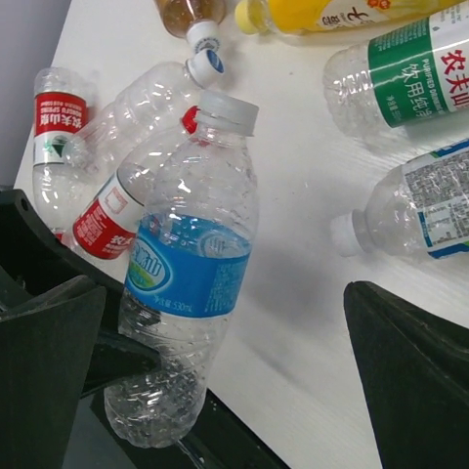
In reality, the blue-and-white label at column 185, row 276 is 6 cm wide.
Comparing the blue-and-white label at column 185, row 276 and the yellow bottle at column 319, row 20, the more distant object is the yellow bottle.
